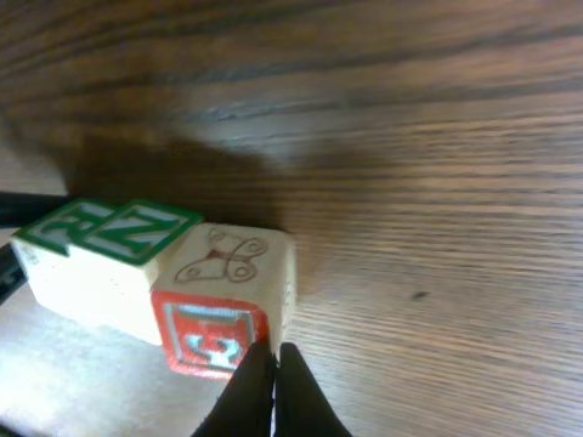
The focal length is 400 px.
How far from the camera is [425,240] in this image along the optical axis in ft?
0.316

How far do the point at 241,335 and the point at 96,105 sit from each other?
85 millimetres

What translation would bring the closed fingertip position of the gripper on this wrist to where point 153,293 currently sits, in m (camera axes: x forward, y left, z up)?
(0.001, 0.029, 0.016)

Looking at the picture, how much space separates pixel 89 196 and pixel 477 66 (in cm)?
13.4

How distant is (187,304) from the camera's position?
0.094m

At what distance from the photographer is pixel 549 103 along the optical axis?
7.3cm

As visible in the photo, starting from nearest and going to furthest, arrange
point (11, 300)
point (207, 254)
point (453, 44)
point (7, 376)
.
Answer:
point (453, 44) < point (207, 254) < point (11, 300) < point (7, 376)

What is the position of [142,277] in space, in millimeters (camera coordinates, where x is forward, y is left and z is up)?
(103, 39, -16)

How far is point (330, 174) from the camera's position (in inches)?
3.87

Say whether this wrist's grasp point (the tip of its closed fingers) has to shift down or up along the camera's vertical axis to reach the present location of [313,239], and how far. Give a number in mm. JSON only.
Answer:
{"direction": "up", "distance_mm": 29}

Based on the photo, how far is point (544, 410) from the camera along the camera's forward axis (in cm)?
10.6

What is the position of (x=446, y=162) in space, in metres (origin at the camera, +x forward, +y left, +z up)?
(0.085, -0.033, 0.012)

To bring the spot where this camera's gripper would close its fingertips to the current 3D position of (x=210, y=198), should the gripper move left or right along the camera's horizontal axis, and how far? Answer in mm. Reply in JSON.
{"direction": "left", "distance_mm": 20}

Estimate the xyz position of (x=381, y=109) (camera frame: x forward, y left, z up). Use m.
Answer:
(0.085, -0.019, 0.023)

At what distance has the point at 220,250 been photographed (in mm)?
107

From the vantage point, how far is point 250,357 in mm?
82

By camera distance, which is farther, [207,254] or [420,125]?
[207,254]

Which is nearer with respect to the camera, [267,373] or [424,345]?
[267,373]

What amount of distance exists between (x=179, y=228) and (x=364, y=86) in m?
0.066

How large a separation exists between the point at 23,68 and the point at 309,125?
0.104 metres

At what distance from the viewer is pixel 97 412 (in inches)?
10.44

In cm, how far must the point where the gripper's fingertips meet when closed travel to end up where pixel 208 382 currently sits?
9.7

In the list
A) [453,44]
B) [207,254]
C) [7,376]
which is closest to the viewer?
[453,44]

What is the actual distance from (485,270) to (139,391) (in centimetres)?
19.8

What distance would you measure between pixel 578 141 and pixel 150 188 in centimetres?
11.4

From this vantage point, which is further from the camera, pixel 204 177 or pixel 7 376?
pixel 7 376

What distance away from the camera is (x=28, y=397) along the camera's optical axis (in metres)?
0.329
